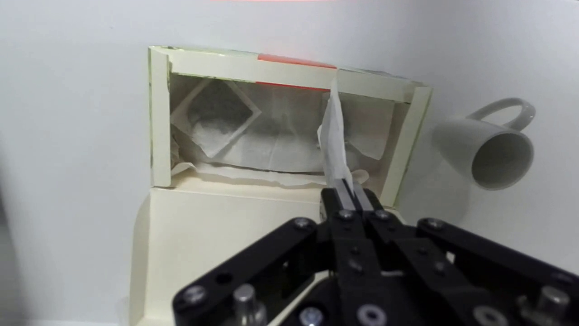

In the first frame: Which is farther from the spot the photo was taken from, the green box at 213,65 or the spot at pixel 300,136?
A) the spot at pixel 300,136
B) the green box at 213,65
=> A) the spot at pixel 300,136
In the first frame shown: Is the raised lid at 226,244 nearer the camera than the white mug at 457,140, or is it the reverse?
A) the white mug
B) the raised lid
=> B) the raised lid
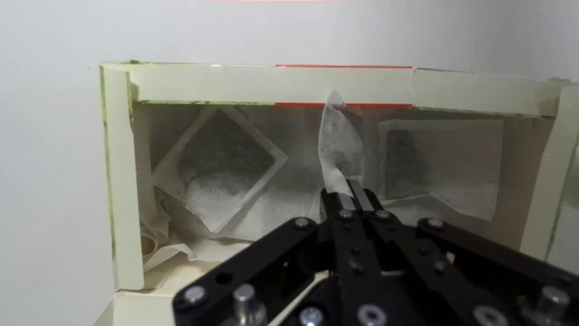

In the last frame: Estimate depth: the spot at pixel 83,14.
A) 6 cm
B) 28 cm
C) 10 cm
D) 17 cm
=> B) 28 cm
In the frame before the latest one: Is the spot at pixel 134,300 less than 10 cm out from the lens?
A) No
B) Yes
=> A) No
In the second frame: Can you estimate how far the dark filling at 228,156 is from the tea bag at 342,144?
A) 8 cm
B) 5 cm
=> A) 8 cm
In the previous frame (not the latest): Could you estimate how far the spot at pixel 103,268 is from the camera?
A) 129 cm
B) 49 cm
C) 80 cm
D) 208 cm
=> B) 49 cm
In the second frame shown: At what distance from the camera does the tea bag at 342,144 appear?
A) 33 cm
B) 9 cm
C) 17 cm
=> C) 17 cm
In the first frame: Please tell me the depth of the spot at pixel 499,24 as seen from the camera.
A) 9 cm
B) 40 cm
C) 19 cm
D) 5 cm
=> B) 40 cm
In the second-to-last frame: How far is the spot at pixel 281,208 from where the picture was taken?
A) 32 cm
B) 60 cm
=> A) 32 cm
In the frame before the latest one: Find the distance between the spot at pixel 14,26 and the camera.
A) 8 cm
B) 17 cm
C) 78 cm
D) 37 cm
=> D) 37 cm
